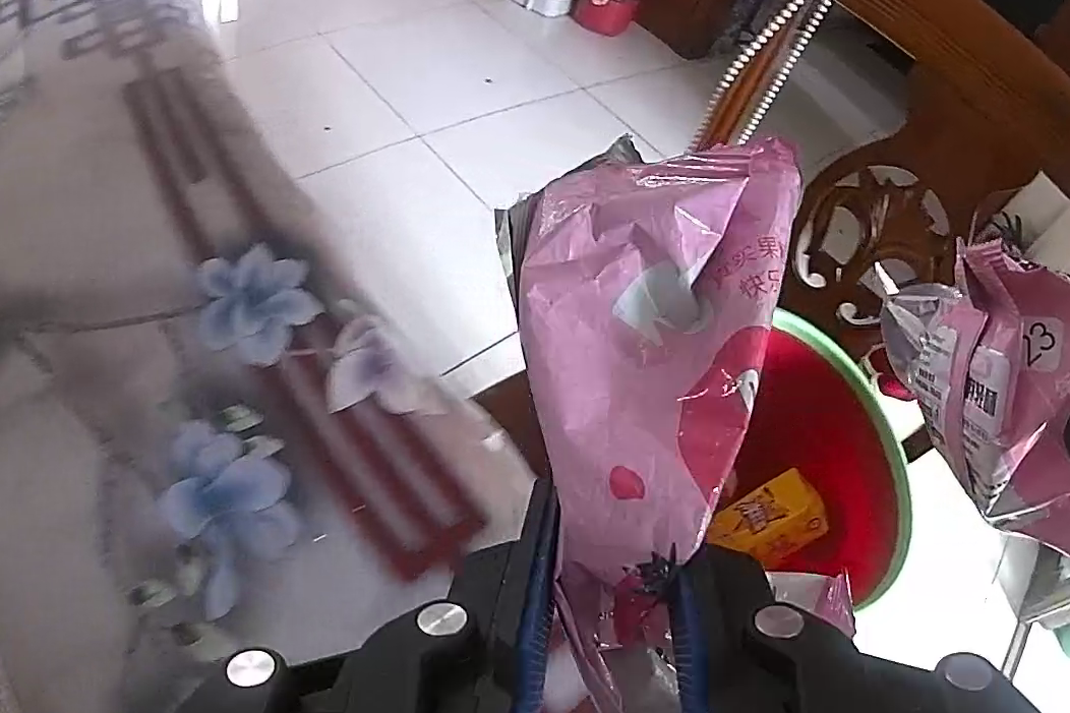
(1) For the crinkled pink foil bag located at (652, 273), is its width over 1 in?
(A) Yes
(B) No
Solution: A
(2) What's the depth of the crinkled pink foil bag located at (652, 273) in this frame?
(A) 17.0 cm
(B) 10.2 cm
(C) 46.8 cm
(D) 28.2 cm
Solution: B
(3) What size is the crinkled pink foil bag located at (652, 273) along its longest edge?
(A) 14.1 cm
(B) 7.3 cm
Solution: B
